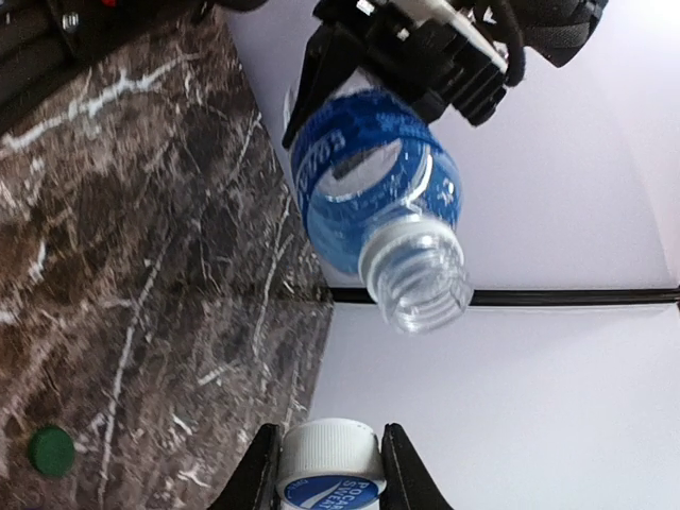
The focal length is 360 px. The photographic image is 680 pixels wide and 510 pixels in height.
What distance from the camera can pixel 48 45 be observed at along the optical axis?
184 mm

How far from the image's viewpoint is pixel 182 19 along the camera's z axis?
0.325 meters

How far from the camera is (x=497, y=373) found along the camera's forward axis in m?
0.707

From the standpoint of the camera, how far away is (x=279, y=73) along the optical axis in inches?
19.53

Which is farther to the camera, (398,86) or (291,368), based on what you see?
(291,368)

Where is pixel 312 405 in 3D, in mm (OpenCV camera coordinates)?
(-38, 328, 753)

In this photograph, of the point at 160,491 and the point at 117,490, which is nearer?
the point at 117,490

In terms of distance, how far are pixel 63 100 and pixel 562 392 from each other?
0.917 metres

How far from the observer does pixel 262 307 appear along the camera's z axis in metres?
0.533

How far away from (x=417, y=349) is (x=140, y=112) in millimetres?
717

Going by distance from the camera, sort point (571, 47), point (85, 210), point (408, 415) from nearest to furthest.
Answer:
1. point (571, 47)
2. point (85, 210)
3. point (408, 415)

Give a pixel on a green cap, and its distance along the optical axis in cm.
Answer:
[49,449], 18.7 cm

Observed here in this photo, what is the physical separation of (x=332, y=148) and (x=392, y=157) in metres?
0.021

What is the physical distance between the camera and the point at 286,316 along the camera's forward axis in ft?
2.020

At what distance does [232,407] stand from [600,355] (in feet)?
2.556

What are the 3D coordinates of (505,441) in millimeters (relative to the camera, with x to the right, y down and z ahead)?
(351, 372, 607)

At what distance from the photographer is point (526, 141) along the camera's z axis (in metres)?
0.506

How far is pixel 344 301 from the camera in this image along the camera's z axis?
0.921 m
